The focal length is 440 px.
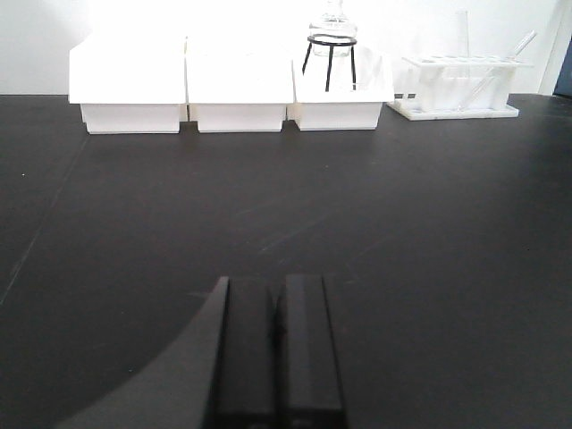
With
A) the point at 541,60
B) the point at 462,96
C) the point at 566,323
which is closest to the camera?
the point at 566,323

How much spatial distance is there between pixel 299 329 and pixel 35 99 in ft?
2.70

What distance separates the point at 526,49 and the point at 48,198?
3.080 feet

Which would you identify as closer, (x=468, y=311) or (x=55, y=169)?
(x=468, y=311)

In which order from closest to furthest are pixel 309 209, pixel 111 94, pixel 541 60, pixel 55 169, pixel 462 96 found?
1. pixel 309 209
2. pixel 55 169
3. pixel 111 94
4. pixel 462 96
5. pixel 541 60

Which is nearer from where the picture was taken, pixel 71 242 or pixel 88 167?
pixel 71 242

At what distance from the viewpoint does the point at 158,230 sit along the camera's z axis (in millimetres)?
429

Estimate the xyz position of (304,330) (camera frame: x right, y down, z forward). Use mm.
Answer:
(6, 27, 88)

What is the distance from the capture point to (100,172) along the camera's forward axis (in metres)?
0.53

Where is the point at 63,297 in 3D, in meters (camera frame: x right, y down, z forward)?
(-0.164, 0.078, 0.341)

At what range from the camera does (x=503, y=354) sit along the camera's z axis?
1.035 feet

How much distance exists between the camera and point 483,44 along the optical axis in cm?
89.6

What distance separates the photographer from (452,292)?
37.2 centimetres

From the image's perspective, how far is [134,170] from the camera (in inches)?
21.44

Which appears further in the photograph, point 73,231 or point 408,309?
point 73,231

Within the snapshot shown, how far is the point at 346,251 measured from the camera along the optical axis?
1.362 ft

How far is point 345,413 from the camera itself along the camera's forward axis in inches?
2.79

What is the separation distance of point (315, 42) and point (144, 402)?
681 mm

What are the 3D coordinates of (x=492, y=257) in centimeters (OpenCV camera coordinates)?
(20.6, 5.8, 41.8)

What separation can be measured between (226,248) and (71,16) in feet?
1.88

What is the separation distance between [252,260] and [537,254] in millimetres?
276

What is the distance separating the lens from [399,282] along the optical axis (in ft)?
1.24

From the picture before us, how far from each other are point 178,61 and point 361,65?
310mm
